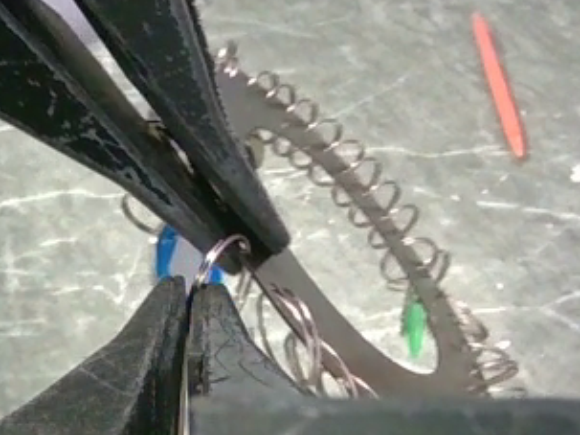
* **the red pen at (x=496, y=85) → the point at (x=508, y=144) length:** 5.3 cm
* **the red pen at (x=496, y=85) camera range:** 56.4 cm
* **the point at (x=341, y=225) camera depth:** 52.0 cm
* **sensor-to-point at (x=387, y=96) distance:** 57.9 cm
* **the point at (x=387, y=96)–the point at (x=29, y=144) distance:** 29.0 cm
* **depth reading for the point at (x=29, y=144):** 60.3 cm
* **the point at (x=492, y=313) depth value:** 47.2 cm
* **the point at (x=492, y=313) to the point at (x=16, y=148) straight line:** 39.0 cm
